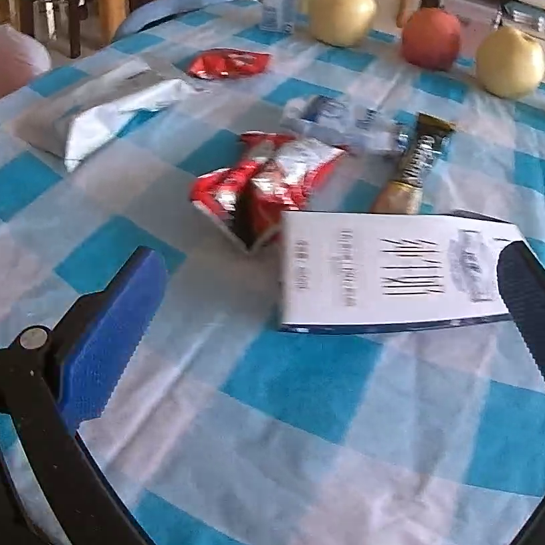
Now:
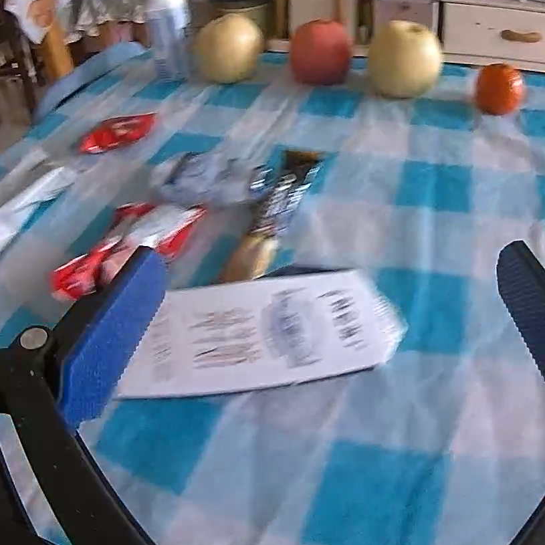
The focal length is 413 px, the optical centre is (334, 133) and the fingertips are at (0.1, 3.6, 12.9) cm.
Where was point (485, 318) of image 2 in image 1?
out of view
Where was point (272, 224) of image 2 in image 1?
[417, 176]
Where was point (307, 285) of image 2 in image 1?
[480, 229]
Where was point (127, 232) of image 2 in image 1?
[274, 155]
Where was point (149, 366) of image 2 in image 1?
[331, 290]
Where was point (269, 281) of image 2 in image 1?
[450, 219]
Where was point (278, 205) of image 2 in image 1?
[422, 161]
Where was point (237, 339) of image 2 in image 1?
[425, 269]
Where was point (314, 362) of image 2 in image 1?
[487, 300]
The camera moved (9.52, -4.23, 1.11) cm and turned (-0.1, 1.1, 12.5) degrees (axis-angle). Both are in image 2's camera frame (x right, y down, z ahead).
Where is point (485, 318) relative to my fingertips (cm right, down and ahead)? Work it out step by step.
In image 1: out of view, so can't triangulate
Depth ≈ 20.5 cm
Right of the camera ≈ 8.5 cm
Down from the camera ≈ 10.4 cm
Offset = (right, down, depth) − fingertips = (8.5, 10.4, 20.5) − (0.1, 3.6, 12.9) = (8.4, 6.8, 7.6) cm
Would closing now pinch that exact spot? no
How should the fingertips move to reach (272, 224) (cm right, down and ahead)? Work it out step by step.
In image 1: (417, 176)
Lens distortion: small
With the camera's turn undone = (417, 176) rotated by (0.1, -1.1, -12.5) degrees = (416, 157)
Shift in x = 416 − 272 = 144 px
Pixels from centre = 416 − 334 = 82 px
Depth = (focal length × move right − pixels from centre × move ahead) ÷ shift = (413 × 9.52 − 82 × 1.11) ÷ 144 = (3931.76 − 91.02) ÷ 144 = 3840.74 ÷ 144 = 26.7 cm
Right of the camera = (x − centre x) × depth ÷ focal length = (272 − 334) × 26.7 ÷ 413 = -4.0 cm
Down from the camera = (y − centre y) × depth ÷ focal length = (224 − 133) × 26.7 ÷ 413 = 5.9 cm
Offset = (right, down, depth) − fingertips = (-4.0, 5.9, 26.7) − (0.1, 3.6, 12.9) = (-4.1, 2.3, 13.8) cm
Would closing now pinch that exact spot? no
